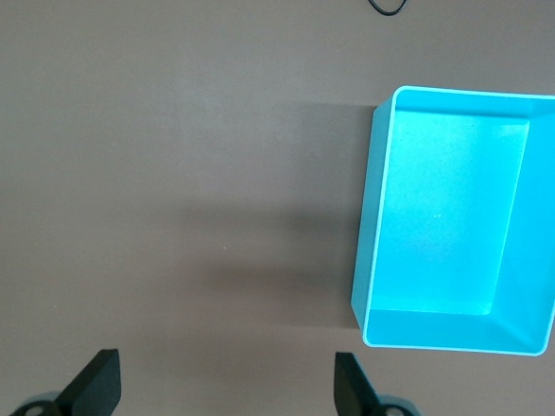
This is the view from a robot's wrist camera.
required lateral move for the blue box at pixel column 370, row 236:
right
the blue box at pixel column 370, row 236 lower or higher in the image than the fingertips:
higher
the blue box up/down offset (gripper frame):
1.3 centimetres up
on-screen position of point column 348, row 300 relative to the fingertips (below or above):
above
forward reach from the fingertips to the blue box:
31.0 centimetres
